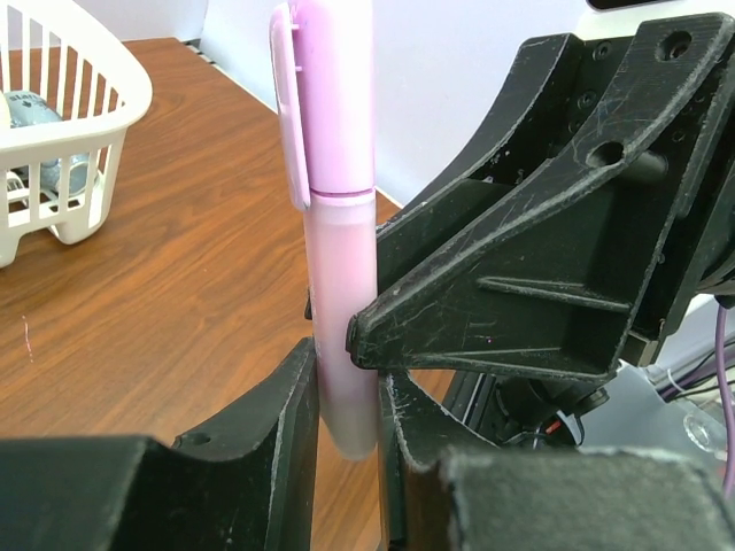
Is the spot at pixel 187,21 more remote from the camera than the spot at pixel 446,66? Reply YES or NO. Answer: YES.
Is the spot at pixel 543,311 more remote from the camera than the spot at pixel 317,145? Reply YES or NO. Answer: YES.
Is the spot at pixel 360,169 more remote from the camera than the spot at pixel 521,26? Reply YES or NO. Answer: NO.
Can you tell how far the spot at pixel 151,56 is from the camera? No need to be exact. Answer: Approximately 71cm.
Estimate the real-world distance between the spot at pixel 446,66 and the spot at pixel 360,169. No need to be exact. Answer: Approximately 66cm.
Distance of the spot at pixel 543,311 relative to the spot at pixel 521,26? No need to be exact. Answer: Approximately 61cm.
